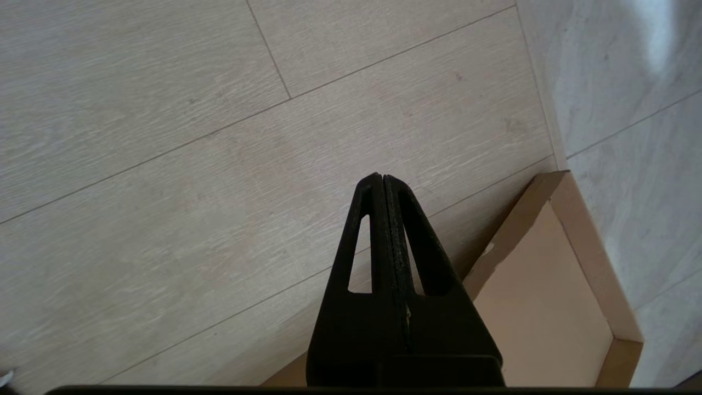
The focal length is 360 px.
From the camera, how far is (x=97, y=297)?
39.4 cm

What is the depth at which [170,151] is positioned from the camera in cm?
38.5

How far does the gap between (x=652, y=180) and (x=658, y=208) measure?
0.051 metres

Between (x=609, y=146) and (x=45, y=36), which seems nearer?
(x=45, y=36)

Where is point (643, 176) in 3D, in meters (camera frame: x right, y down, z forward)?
(0.438, -0.039, 0.526)

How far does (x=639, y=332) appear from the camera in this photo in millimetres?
535

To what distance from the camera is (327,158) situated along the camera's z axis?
0.422m

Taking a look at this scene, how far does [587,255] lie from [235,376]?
502 mm

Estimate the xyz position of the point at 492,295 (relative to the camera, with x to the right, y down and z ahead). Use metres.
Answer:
(0.161, 0.105, 0.402)

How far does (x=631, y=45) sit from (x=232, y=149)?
54.4cm

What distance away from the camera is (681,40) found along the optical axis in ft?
1.633

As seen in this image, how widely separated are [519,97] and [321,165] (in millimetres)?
271

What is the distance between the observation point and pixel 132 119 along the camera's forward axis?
37.2 centimetres

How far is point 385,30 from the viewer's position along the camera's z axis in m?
0.418

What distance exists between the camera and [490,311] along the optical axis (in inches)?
15.72

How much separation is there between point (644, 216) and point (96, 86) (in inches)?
29.45

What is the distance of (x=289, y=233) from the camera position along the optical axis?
1.406 ft

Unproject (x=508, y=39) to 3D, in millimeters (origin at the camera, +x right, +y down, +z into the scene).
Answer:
(199, -205, 444)

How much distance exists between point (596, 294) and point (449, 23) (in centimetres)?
44.8
